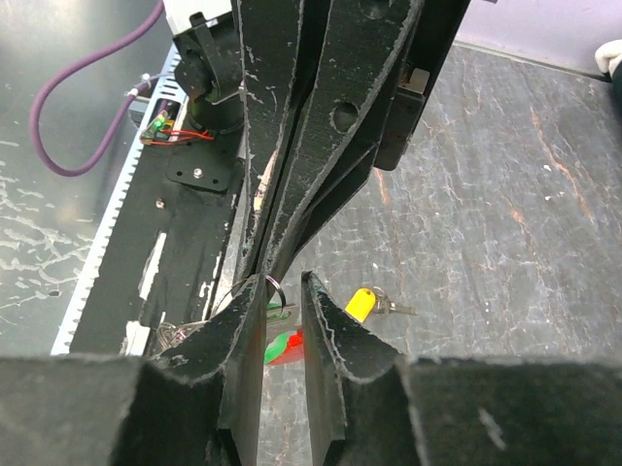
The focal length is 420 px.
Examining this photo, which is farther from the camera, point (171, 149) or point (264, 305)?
point (171, 149)

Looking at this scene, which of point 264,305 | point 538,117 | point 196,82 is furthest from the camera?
point 538,117

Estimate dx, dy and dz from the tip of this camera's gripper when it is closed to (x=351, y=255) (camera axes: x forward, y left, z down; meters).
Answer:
(0.313, -0.053, 0.008)

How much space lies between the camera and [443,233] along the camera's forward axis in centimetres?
49.7

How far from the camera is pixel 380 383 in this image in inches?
1.64

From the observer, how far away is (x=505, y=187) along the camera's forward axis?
1.773 ft

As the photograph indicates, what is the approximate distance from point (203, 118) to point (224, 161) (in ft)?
0.168

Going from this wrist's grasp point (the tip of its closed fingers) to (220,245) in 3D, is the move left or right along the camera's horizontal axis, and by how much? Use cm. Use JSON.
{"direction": "left", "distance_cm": 8.6}

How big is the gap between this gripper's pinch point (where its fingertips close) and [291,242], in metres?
0.015

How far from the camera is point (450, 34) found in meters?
0.136

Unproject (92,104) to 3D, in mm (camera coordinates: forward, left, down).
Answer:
(470, 252, -149)

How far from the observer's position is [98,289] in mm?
394

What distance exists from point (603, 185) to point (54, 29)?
2.397 feet

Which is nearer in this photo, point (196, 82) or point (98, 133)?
point (196, 82)

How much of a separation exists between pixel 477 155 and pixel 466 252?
14.1 cm

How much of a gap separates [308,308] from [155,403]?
0.074 m

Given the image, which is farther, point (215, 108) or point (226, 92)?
point (215, 108)

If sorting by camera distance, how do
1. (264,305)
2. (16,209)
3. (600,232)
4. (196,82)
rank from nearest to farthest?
(264,305) < (196,82) < (16,209) < (600,232)

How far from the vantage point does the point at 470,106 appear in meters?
0.584

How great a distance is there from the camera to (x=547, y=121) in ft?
1.968

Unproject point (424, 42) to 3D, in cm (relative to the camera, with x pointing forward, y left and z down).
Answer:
(14.1, -3.7, -6.3)

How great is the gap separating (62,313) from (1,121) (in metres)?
0.233

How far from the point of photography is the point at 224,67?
0.367m

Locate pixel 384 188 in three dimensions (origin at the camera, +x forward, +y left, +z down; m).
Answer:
(0.505, -0.086, -0.052)

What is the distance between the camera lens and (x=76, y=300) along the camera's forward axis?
15.21 inches

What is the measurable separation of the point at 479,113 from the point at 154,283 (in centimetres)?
47.3

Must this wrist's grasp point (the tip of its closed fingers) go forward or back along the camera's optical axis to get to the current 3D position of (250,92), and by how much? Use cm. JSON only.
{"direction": "back", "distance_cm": 1.9}
